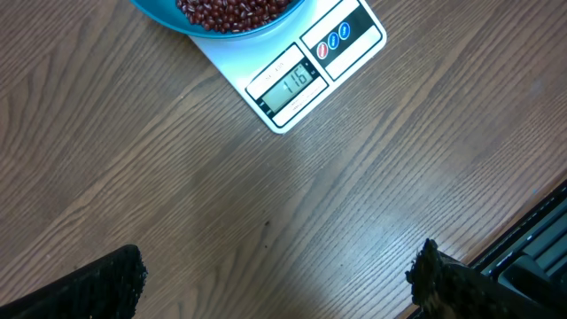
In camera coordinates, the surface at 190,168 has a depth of 31.2 cm.
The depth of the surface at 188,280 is 32.7 cm.
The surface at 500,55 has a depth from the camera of 31.0 cm.
